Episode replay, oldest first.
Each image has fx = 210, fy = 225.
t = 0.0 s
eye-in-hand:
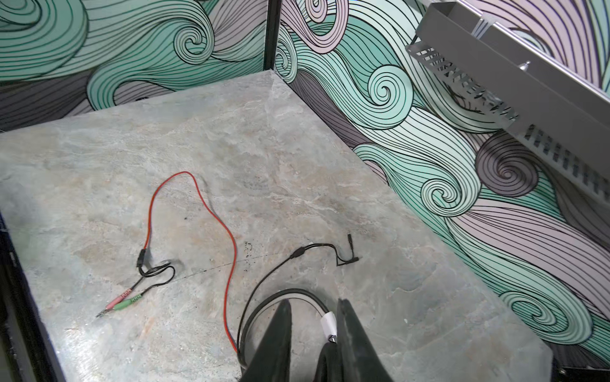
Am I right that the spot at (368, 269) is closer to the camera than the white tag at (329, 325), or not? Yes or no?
No
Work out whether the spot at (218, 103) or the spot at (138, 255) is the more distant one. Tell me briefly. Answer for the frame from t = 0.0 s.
It's the spot at (218, 103).
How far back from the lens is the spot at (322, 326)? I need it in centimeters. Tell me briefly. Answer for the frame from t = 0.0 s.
40.9 centimeters from the camera.
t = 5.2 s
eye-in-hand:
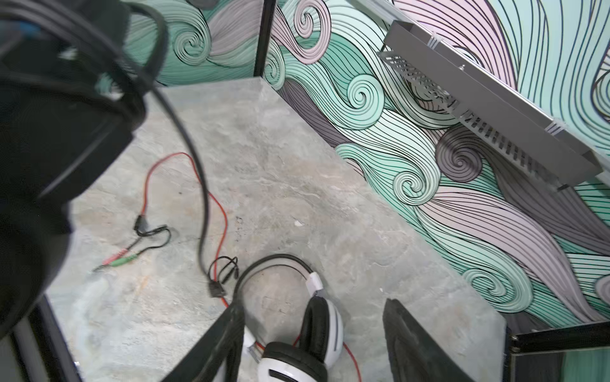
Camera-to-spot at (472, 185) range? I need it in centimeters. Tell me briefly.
The depth is 55.8 centimeters.
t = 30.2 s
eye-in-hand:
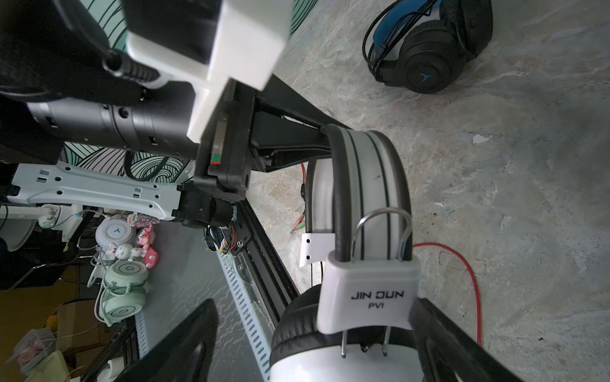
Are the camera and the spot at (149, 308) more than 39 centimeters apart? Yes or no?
Yes
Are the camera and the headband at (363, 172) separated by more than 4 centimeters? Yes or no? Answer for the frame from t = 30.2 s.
Yes
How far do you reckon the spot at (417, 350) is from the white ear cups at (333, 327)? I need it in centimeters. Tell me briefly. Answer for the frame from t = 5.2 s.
30.9 centimeters
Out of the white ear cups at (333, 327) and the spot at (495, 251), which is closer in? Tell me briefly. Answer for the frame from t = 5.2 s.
The white ear cups at (333, 327) are closest.
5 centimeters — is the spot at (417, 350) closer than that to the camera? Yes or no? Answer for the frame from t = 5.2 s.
No
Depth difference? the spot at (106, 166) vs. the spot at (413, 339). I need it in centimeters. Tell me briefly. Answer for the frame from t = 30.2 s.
About 51.4 centimeters.
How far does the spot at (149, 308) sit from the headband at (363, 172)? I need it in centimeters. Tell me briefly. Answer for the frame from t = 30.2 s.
approx 81.5 centimeters
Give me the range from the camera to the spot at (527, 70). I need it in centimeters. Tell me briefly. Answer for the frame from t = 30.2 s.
It's 32.6 centimeters away.
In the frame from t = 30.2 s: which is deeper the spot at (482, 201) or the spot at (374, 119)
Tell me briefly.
The spot at (374, 119), by depth.
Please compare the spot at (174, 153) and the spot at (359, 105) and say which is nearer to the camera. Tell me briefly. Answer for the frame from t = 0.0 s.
The nearer one is the spot at (174, 153).
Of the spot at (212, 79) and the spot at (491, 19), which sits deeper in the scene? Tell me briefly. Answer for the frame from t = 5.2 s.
The spot at (212, 79) is the more distant one.
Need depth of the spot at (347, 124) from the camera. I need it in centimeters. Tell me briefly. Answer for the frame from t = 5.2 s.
The depth is 73.4 centimeters.
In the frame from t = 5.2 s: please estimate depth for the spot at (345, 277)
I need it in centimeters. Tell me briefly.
Around 50.0 centimeters.
